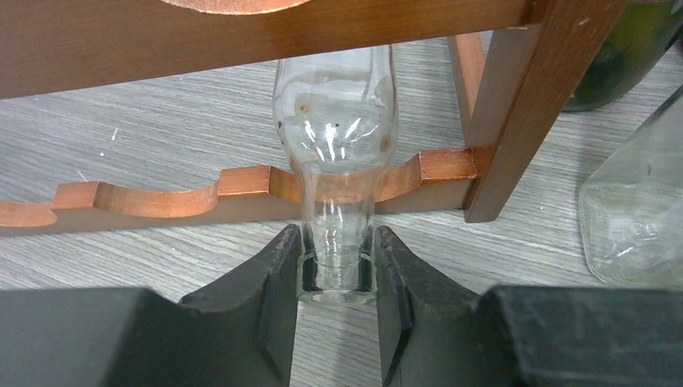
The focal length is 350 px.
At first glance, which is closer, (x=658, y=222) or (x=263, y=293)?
(x=263, y=293)

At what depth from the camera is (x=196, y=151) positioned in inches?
9.19

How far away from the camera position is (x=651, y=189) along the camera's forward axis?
163 mm

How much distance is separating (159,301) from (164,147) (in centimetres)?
22.8

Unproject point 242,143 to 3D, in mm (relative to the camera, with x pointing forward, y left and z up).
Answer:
(229, 65, 35)

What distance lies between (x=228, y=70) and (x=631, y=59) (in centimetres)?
24.2

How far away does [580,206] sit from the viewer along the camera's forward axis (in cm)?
17.0

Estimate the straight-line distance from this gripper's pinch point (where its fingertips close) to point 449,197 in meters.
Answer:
0.058

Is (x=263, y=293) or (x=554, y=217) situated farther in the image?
(x=554, y=217)

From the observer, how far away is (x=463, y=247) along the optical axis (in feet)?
0.574

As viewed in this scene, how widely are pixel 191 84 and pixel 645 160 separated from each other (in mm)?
276

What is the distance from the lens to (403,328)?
0.073 meters

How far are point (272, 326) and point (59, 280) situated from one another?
0.198 metres

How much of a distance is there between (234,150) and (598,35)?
0.650 ft

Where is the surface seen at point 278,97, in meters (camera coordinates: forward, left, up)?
(0.139, 0.025, 0.039)

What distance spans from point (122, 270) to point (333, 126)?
0.162 m

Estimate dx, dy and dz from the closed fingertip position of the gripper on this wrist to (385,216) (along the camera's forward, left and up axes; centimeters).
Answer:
(4.0, -2.6, 0.7)

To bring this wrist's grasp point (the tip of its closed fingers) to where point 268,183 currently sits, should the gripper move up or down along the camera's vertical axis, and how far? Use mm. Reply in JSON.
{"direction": "up", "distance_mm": 24}

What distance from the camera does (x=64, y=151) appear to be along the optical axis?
0.257m

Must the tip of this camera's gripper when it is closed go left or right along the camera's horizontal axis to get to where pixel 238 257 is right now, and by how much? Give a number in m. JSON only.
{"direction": "left", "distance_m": 0.055}

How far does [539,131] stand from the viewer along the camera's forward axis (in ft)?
0.349

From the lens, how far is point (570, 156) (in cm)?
18.5

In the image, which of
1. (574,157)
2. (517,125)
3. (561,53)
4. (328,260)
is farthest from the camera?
(574,157)

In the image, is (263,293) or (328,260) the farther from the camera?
(328,260)

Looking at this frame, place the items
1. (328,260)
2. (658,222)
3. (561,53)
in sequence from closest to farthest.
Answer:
(561,53) < (328,260) < (658,222)

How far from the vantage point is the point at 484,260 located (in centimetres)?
17.0

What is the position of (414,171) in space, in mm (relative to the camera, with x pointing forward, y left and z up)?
(156, -33, 11)
